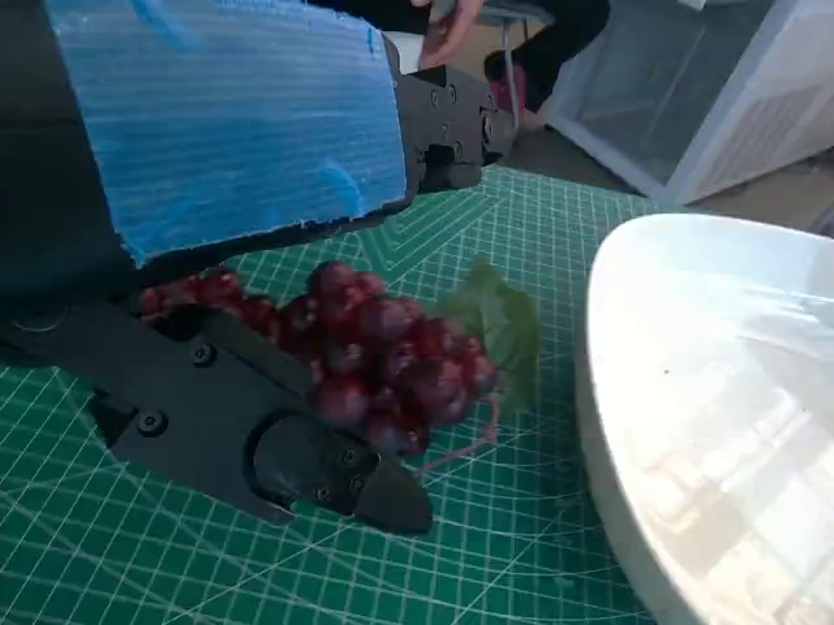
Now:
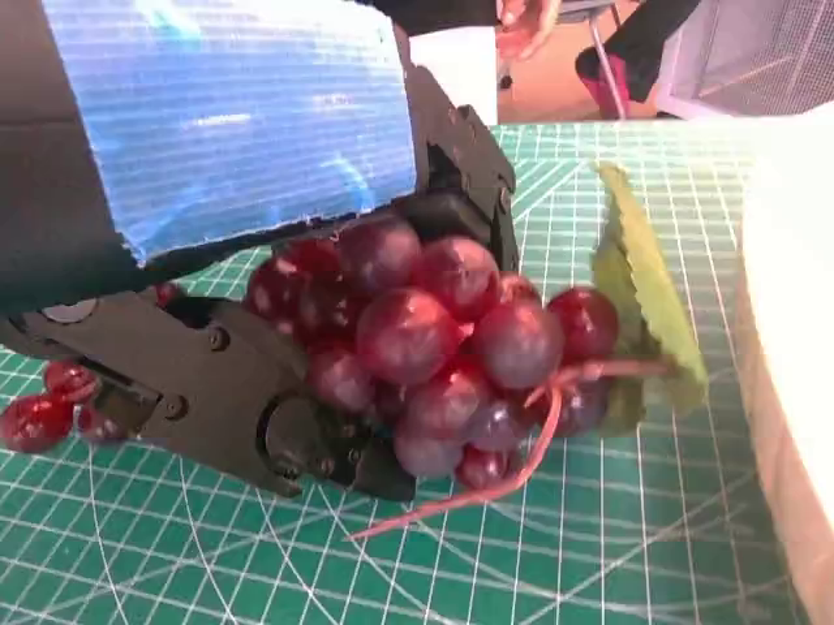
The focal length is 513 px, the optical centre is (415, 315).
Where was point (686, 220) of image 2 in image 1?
[560, 256]
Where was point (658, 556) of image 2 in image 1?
[525, 442]
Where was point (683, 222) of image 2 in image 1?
[558, 257]
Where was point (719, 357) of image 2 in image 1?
[567, 345]
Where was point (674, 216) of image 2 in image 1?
[553, 252]
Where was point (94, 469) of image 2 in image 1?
hidden
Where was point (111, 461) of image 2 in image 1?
hidden
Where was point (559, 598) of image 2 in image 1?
[476, 459]
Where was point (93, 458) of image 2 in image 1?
hidden
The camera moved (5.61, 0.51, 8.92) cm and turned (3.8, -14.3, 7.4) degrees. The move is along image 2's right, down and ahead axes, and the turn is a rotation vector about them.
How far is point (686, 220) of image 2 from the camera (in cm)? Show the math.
Match in image 1: (560, 256)
Lens distortion: small
Without the rotation = (560, 256) rotated by (-3.8, 14.3, -7.4) degrees = (702, 257)
Shift in y = 257 - 220 = 37 px
Pixels from centre = 257 - 315 = -58 px
Depth = (focal length * move down - pixels from centre * move ahead) / shift = (513 * 0.51 - (-58) * 8.92) / 37 = (261.63 - (-517.36)) / 37 = 778.99 / 37 = 21.1 cm
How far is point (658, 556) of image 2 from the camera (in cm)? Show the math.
Match in image 1: (525, 442)
Lens distortion: small
Without the rotation = (525, 442) rotated by (-3.8, 14.3, -7.4) degrees = (694, 467)
Shift in y = 467 - 556 = -89 px
Pixels from centre = 467 - 315 = 152 px
Depth = (focal length * move down - pixels from centre * move ahead) / shift = (513 * 0.51 - 152 * 8.92) / (-89) = (261.63 - 1355.84) / (-89) = -1094.21 / (-89) = 12.3 cm
